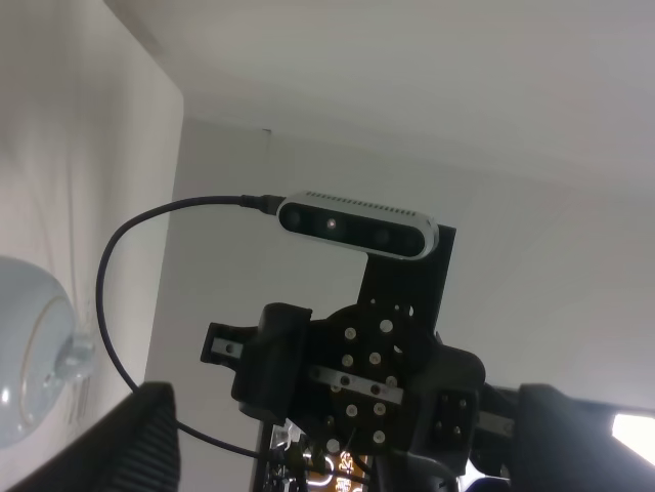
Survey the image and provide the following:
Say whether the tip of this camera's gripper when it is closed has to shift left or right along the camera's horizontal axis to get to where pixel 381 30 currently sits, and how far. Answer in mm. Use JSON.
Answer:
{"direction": "right", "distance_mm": 34}

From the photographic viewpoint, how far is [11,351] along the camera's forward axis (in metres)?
0.35

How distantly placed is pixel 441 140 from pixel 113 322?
0.44 m

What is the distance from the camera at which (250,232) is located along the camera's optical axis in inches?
35.09

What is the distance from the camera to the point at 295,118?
0.80m

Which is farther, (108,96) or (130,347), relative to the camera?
(130,347)

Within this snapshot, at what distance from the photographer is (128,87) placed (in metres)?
0.56

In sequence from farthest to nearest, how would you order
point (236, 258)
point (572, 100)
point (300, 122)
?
point (236, 258) > point (300, 122) > point (572, 100)

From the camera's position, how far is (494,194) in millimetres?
897

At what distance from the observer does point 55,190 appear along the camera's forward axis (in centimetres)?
43.4

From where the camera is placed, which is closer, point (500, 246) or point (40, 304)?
point (40, 304)

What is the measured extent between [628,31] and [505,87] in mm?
151

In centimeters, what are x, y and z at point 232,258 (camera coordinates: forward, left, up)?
(89.5, 14.5, -1.3)

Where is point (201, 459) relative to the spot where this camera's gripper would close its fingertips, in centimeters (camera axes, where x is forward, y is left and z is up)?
(71.5, 18.1, -25.1)

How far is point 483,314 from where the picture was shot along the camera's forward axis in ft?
2.97

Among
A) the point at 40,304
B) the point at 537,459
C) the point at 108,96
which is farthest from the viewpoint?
the point at 108,96

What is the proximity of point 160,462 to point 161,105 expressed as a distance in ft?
2.08

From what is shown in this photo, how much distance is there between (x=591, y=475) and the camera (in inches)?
3.56

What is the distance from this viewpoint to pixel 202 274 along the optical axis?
2.938 feet

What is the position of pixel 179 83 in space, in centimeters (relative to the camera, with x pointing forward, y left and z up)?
(74.0, 18.2, 19.7)

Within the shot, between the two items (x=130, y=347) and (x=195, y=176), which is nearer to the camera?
(x=130, y=347)

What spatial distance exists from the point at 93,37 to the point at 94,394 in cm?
33.0

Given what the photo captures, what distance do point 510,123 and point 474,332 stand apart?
1.154 feet

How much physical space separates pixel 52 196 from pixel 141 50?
0.721 ft

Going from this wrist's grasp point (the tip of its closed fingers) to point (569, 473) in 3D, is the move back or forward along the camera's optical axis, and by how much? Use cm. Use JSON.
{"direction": "back", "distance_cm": 2.6}

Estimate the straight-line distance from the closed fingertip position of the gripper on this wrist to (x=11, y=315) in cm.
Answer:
29.1

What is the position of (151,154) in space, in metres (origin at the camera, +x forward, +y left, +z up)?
(0.681, 0.198, 0.104)
